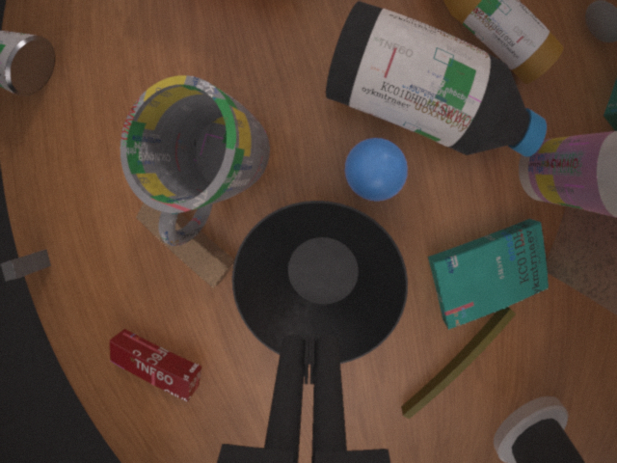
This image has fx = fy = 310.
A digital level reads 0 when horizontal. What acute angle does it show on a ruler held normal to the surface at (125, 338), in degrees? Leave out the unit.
0
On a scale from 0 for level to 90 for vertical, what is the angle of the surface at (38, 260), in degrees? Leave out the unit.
90
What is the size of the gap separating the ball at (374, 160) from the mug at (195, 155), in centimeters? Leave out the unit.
5
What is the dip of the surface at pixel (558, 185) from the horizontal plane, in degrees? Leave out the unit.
90
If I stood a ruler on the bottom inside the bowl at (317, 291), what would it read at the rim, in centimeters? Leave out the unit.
4
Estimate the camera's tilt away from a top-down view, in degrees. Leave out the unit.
13
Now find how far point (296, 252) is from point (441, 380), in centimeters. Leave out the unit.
16
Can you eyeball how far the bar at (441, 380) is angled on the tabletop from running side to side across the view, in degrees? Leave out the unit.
54
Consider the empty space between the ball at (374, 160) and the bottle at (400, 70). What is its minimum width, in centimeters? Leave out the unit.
1
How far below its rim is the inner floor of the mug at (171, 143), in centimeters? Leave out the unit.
8
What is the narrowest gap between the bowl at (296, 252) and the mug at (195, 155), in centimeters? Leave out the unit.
2
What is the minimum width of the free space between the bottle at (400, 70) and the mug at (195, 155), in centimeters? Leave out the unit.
5
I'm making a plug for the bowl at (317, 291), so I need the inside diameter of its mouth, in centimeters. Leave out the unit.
11
